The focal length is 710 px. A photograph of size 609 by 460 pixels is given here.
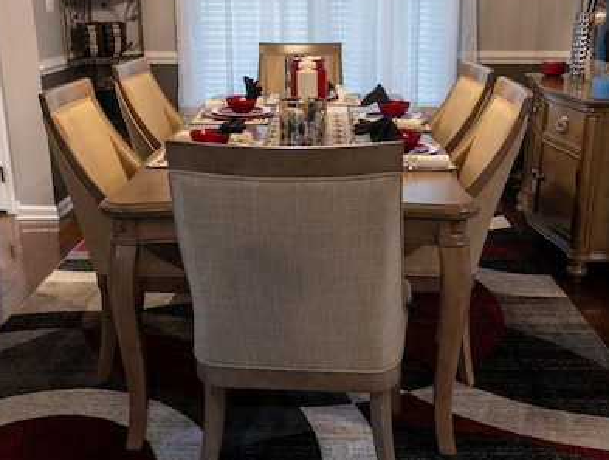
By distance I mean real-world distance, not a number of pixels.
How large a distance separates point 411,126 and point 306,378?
139 cm

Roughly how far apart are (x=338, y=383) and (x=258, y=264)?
1.24 ft

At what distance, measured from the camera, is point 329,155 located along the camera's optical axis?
141 cm

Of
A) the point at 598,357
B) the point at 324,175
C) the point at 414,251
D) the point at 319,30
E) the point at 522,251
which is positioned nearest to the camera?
the point at 324,175

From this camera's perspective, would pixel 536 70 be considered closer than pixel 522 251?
No

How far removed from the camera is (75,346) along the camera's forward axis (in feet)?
8.97

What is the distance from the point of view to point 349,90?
15.0 ft

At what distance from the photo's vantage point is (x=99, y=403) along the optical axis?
2353 mm

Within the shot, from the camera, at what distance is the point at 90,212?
221cm

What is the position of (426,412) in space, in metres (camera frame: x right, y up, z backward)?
(0.39, -0.59, -2.27)

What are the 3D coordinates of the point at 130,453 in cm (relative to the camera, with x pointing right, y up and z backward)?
(-50, -65, -209)

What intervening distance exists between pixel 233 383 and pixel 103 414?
0.76 metres

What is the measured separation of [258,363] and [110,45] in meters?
3.23

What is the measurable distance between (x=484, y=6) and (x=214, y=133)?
2.69m

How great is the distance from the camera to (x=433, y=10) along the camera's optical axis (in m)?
4.41

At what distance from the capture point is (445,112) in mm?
3124

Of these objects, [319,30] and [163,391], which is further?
[319,30]

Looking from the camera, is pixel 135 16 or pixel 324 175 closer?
pixel 324 175

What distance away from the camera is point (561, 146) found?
3.38m

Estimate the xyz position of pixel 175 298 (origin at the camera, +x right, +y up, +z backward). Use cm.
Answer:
(-57, -30, -320)

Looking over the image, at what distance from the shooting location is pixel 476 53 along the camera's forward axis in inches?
175

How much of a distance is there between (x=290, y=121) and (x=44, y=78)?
2.30 m

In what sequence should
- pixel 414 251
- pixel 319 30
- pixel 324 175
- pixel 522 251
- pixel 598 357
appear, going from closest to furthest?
pixel 324 175
pixel 414 251
pixel 598 357
pixel 522 251
pixel 319 30
